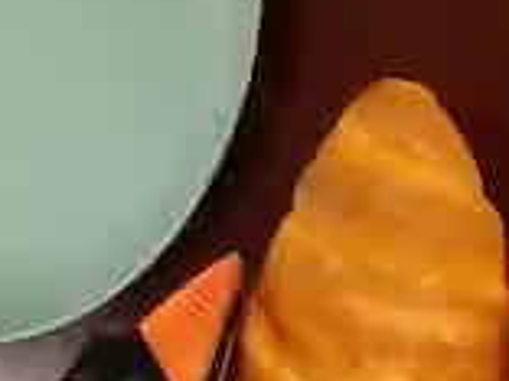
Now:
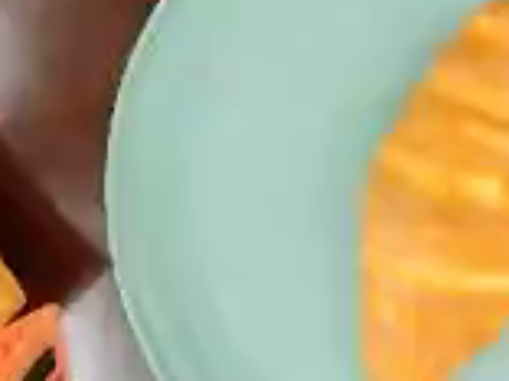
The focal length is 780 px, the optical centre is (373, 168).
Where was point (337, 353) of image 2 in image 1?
out of view
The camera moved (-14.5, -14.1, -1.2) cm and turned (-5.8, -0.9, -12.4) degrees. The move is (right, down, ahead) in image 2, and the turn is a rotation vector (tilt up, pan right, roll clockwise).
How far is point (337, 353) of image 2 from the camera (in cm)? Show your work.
In image 1: out of view, so can't triangulate
Estimated depth ≈ 30.4 cm
